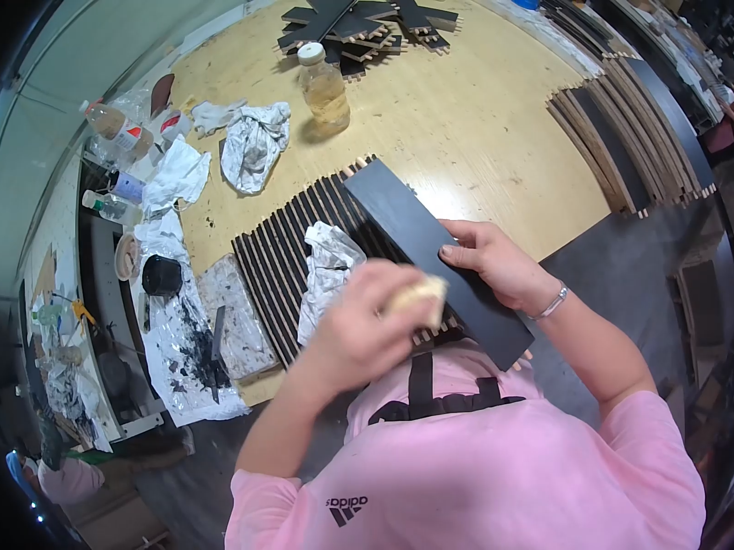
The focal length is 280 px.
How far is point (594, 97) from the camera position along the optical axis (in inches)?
14.15

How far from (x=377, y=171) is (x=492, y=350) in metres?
0.245

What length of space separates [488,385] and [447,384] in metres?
0.057

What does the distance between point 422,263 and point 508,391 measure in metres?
0.217

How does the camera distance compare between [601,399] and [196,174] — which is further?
[196,174]

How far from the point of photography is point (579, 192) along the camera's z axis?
44.0 cm

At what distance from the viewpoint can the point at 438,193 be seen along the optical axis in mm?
476

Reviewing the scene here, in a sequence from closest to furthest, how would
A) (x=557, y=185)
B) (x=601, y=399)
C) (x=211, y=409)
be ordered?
(x=601, y=399)
(x=557, y=185)
(x=211, y=409)

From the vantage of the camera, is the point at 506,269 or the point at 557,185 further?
the point at 557,185

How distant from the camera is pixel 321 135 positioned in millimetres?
517

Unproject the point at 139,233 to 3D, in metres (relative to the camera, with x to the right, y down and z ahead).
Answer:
(-0.597, -0.100, 0.551)

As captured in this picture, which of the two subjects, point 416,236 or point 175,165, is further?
point 175,165

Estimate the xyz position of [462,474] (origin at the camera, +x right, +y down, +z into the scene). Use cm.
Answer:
(7.3, 16.3, 17.8)

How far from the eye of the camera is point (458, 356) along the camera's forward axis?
390 mm

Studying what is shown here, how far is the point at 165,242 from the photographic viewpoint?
1.815 ft

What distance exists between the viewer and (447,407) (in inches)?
11.91

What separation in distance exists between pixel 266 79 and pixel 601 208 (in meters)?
0.842

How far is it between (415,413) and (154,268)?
0.592m

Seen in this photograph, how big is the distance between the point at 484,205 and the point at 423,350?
274mm

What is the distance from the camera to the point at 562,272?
123.3 centimetres

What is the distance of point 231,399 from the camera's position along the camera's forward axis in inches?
19.69

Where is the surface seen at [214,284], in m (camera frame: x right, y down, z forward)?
(-0.265, 0.019, 0.441)

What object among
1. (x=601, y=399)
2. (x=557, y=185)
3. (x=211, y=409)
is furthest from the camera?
(x=211, y=409)
